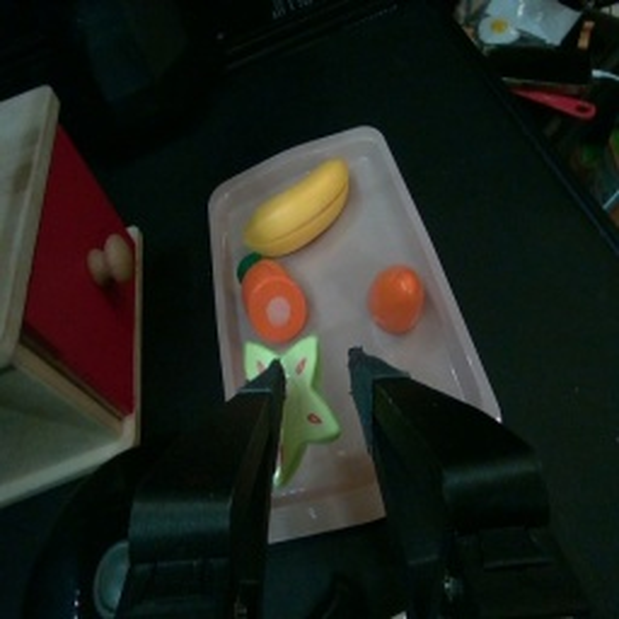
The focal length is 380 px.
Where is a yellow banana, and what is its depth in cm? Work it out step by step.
Pixel: (296, 211)
Edge pixels: (249, 248), (348, 180)
Size in pixels = sqrt((348 - 249)**2 + (248 - 180)**2) = 120 px
True size ~ 8.1 cm
Depth = focal length * true size / size in pixels = 380 * 8.1 / 120 = 25.6 cm
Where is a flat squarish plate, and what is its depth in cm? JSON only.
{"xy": [431, 269], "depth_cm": 24.2}
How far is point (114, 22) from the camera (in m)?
0.336
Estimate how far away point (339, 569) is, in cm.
19.3
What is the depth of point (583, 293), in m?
0.228
